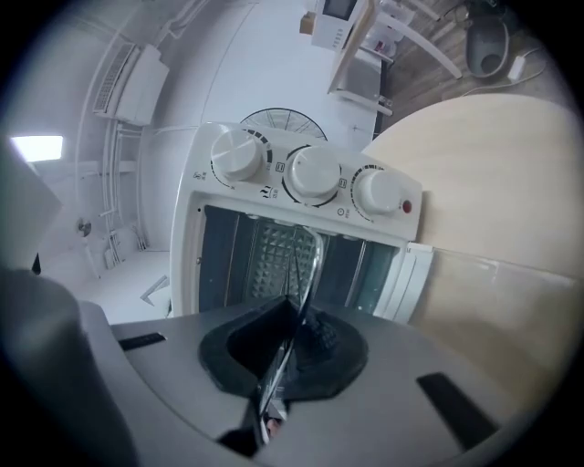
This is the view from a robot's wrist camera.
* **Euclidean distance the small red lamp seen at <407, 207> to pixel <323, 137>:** 1135 mm
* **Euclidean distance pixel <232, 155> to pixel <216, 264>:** 127 mm
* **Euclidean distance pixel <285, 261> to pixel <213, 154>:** 321 mm
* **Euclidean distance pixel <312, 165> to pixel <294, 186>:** 21 mm
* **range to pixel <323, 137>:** 974 mm
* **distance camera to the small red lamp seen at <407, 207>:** 117 mm
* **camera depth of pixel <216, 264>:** 156 mm
